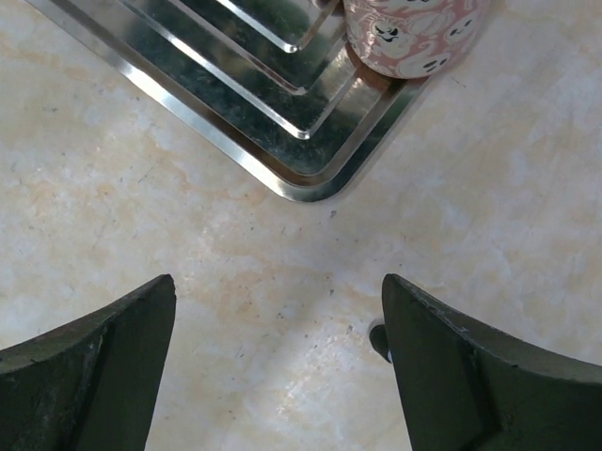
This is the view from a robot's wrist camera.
i need the depth for the point at (96,210)
(Unit: inches) Roughly is fine. Just the number.
Answer: 12
How much distance separates the camera from the point at (223,323) in inches? Roughly is fine. Just the number.
Answer: 12
Please give distance of the point at (316,42) from the point at (97,383). (Unit: inches) Roughly is fine. Just the number.
Answer: 11
Now find how far the point at (238,359) is from the point at (379,425). (Unit: inches) Roughly is fine. Just the number.
Answer: 5
